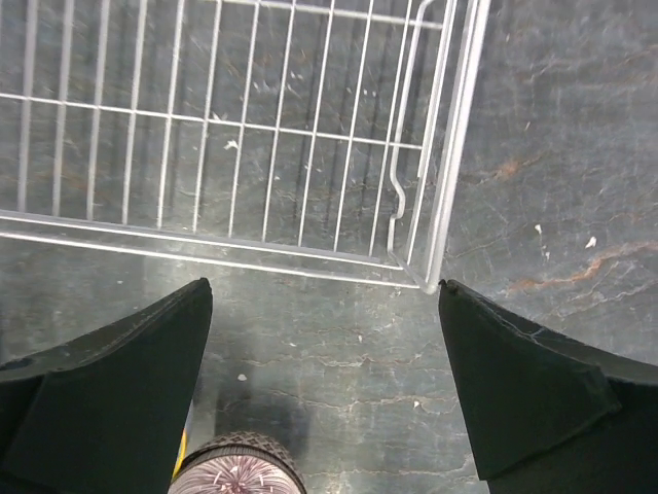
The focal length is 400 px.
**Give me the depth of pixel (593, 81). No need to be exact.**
324 mm

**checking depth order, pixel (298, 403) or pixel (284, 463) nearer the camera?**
pixel (284, 463)

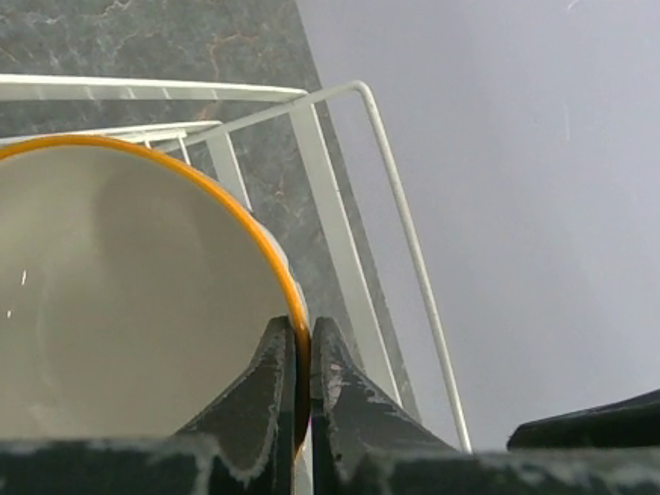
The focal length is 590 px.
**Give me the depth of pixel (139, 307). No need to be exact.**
176 mm

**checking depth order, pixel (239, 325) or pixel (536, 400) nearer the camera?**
pixel (239, 325)

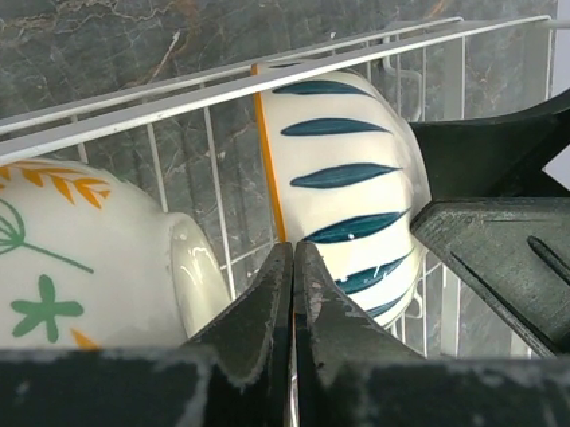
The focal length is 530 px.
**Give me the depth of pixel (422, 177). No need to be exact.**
173 mm

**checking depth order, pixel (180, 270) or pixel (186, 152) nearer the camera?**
pixel (180, 270)

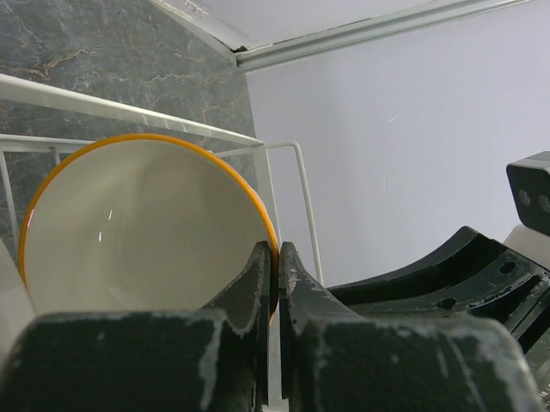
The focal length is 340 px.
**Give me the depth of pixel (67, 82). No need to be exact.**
236 mm

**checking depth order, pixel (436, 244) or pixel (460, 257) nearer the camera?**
pixel (460, 257)

